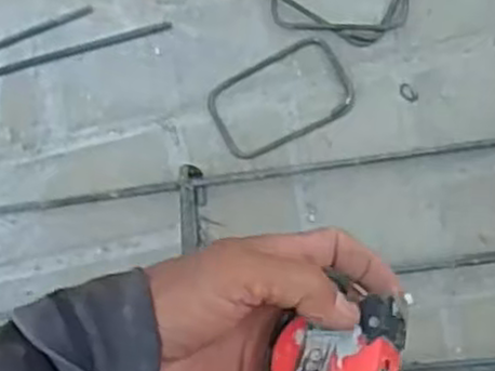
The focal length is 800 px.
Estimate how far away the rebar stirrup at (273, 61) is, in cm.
73.7
